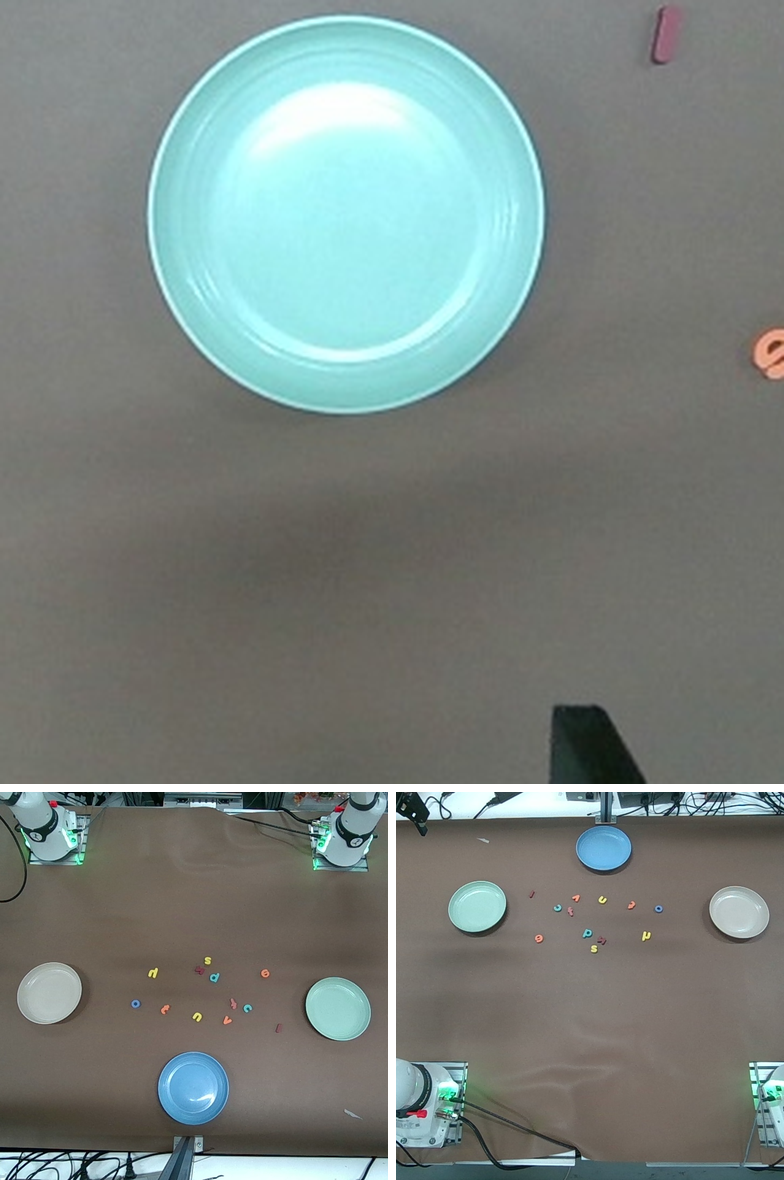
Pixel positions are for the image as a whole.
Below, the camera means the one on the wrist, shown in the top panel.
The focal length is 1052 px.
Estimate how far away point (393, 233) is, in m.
0.540
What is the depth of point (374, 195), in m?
0.537
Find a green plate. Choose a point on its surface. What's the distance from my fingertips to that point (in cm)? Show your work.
Where the fingertips would meet: at (245, 729), depth: about 16.4 cm
Green plate: at (347, 217), depth: about 53.9 cm
Forward = object depth - fingertip depth = 53.9 - 16.4 = 37.5 cm
Right of the fingertips: about 2.9 cm
Down from the fingertips: about -12.2 cm
Straight-line distance = sqrt(forward^2 + right^2 + down^2) = sqrt(37.5^2 + 2.9^2 + (-12.2)^2) = 39.5 cm
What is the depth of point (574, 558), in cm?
57.5
